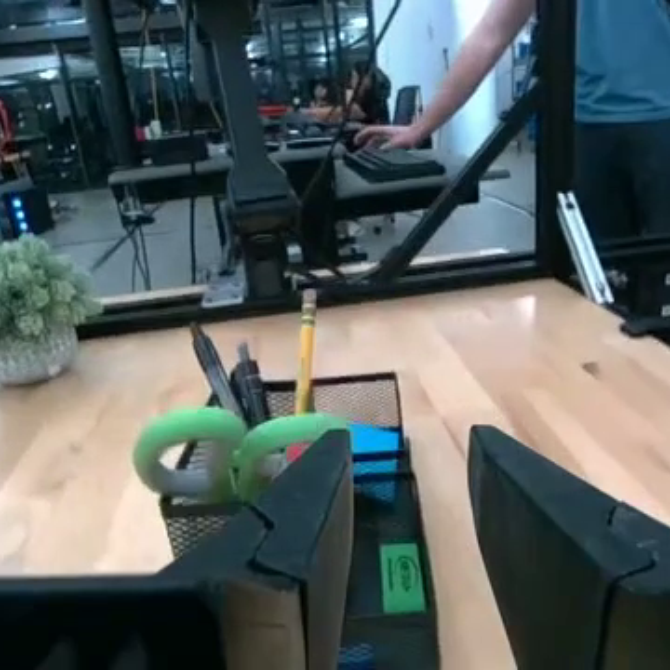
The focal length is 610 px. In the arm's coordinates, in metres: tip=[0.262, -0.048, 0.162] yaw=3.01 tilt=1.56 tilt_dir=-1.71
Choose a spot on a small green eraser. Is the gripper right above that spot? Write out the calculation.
Small green eraser: pixel (397, 576)
Where the gripper would land: below the picture
Error right in the picture ≈ 0.000 m
Error up in the picture ≈ 0.149 m
Picture right, in the arm's axes = (cos(yaw), sin(yaw)) = (cos(3.01), sin(3.01)) = (-0.991, 0.131)
Picture up, in the arm's axes = (-sin(yaw), cos(yaw)) = (-0.131, -0.991)
Move = error right * picture right + error up * picture up = 0.000 * (-0.991, 0.131) + 0.149 * (-0.131, -0.991) = (-0.020, -0.148) m
Goal = tip + move = (0.262, -0.048) + (-0.020, -0.148) = (0.242, -0.196) m
Distance to move = sqrt((-0.020)^2 + (-0.148)^2) = 0.149 m
Lined up (within 0.02 m)? 0.149 >= 0.02, so no
